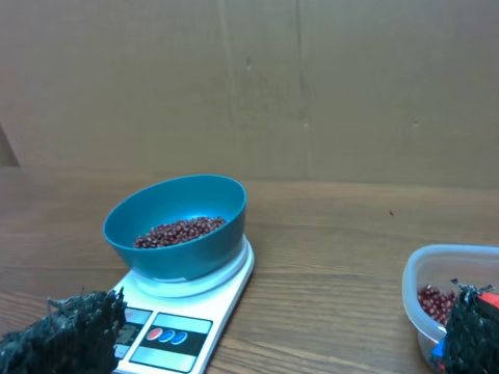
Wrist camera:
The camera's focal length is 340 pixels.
depth of the bowl at pixel (190, 196)
Round it.
Answer:
48 centimetres
20 centimetres of clearance, enough for the bowl at pixel (190, 196)?
Answer:
yes
So how far away from us is the scale in this picture? Round it.
Answer:
36 centimetres
how far apart the bowl at pixel (190, 196) and the scale at pixel (179, 311)
Round it.
Answer:
17 centimetres
